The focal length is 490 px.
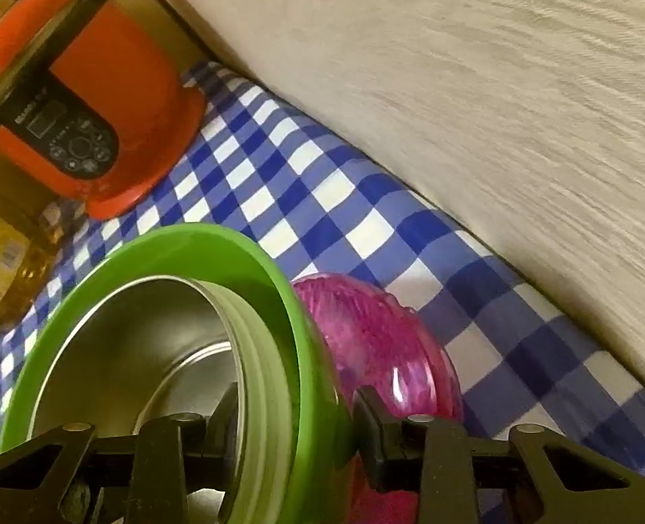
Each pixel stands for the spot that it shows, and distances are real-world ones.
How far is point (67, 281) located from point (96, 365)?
438 mm

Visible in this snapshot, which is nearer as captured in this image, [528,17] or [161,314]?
[528,17]

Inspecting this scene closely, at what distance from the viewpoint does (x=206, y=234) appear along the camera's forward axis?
0.509 feet

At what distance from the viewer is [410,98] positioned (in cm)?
21.3

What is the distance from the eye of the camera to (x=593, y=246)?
0.534 ft

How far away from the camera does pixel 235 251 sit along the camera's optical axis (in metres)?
0.148

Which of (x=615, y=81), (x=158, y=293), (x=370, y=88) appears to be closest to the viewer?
(x=615, y=81)

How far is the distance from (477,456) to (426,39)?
131 mm

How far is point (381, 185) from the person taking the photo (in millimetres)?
343

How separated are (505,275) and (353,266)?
10.1cm

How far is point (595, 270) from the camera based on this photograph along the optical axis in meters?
0.175

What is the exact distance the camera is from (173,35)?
25.91 inches

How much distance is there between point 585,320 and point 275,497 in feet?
0.620

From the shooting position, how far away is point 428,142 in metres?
0.240

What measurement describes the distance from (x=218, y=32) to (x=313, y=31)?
300 millimetres

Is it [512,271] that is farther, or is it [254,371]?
[512,271]

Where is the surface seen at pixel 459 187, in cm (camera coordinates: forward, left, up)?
(25.2, -7.1, 3.9)

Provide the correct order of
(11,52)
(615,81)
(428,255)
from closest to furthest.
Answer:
1. (615,81)
2. (428,255)
3. (11,52)

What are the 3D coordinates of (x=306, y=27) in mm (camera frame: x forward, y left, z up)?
(250, 7, 126)

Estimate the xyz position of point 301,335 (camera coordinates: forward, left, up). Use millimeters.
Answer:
(112, 5, -16)

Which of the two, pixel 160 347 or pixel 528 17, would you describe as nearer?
pixel 528 17

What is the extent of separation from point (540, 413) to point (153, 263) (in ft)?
0.588

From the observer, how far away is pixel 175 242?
0.166 meters
